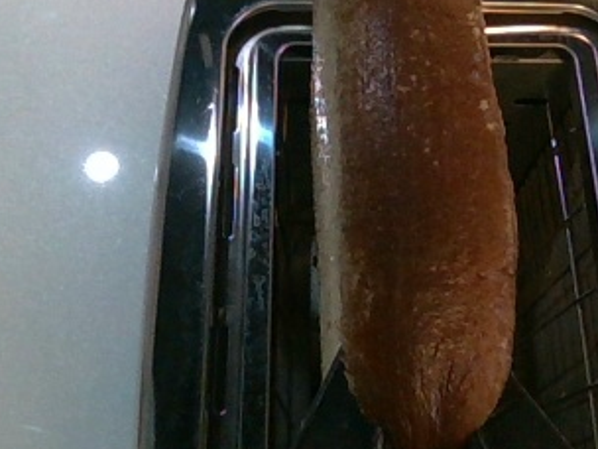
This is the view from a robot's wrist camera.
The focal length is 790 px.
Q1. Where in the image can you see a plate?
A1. I'd need a view that shows the plate, and this one doesn't.

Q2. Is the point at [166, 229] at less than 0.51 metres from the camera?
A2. yes

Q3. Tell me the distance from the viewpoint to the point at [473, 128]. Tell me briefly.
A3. Close to 0.084 metres.

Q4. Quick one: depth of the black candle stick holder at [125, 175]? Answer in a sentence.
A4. I can't spot any black candle stick holder.

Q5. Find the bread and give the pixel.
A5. [406, 170]

